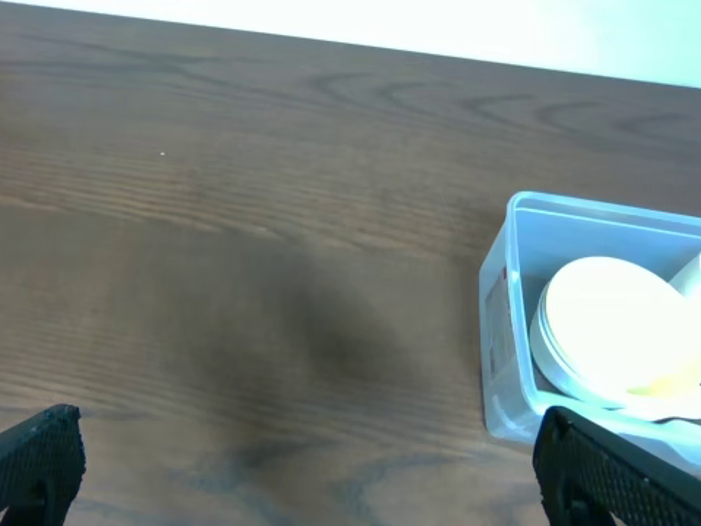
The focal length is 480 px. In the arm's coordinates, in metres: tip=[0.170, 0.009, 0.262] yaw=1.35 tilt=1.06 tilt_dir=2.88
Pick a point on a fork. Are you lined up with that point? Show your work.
Fork: pixel (700, 403)
Going straight down, the gripper lands: below the picture
Error right in the picture ≈ 0.339 m
Error up in the picture ≈ 0.097 m
Picture right, in the arm's axes = (cos(yaw), sin(yaw)) = (cos(1.35), sin(1.35)) = (0.219, 0.976)
Picture up, in the arm's axes = (-sin(yaw), cos(yaw)) = (-0.976, 0.219)
Move = error right × picture right + error up × picture up = 0.339 × (0.219, 0.976) + 0.097 × (-0.976, 0.219) = (-0.020, 0.352) m
Target = tip + move = (0.170, 0.009) + (-0.020, 0.352) = (0.150, 0.361) m
Distance to move = √((-0.020)² + 0.352²) = 0.353 m
Lined up (within 0.02 m)? 0.353 ≥ 0.02, so no
